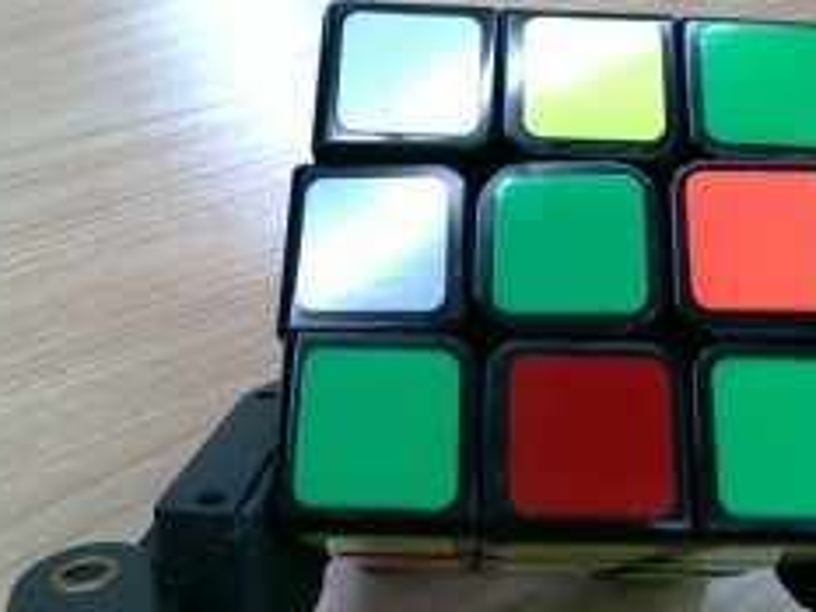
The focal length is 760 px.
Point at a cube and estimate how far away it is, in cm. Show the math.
Location: (569, 260)
Endpoints: (478, 248), (660, 248)
Apparent size = 660 - 478 = 182 px
Actual size ~ 1.6 cm
Depth = focal length * actual size / apparent size = 760 * 1.6 / 182 = 6.7 cm
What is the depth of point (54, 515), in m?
0.12
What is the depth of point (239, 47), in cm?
19.2
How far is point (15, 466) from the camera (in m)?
0.13
